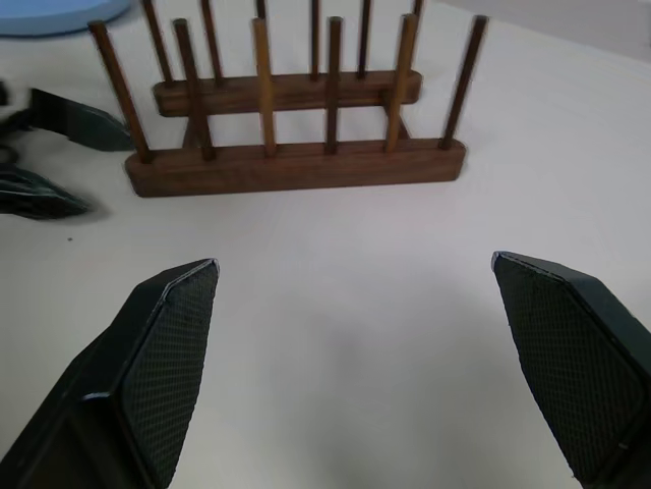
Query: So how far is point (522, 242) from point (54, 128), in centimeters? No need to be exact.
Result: 31 centimeters
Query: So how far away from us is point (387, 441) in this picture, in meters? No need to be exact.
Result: Looks like 0.16 meters.
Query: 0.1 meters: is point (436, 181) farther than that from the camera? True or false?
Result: True
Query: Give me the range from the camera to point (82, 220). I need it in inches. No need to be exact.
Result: 10 inches.
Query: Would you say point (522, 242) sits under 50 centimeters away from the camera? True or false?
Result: True
